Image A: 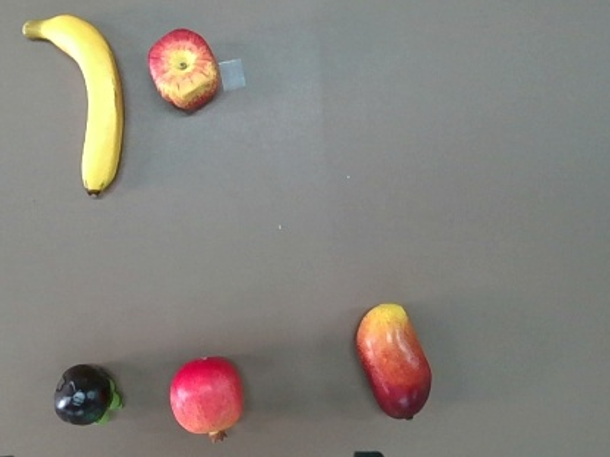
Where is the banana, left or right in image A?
left
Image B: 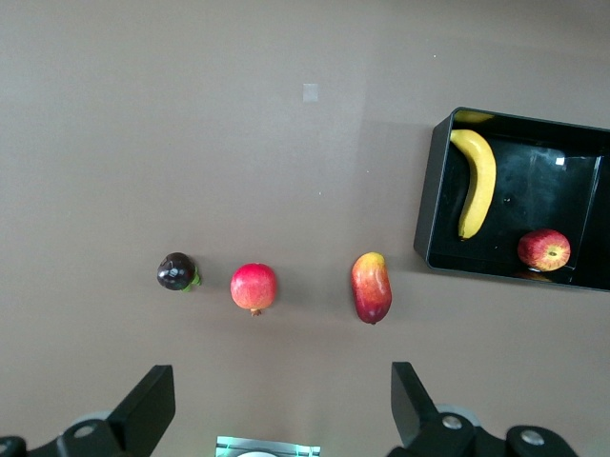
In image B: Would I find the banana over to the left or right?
right
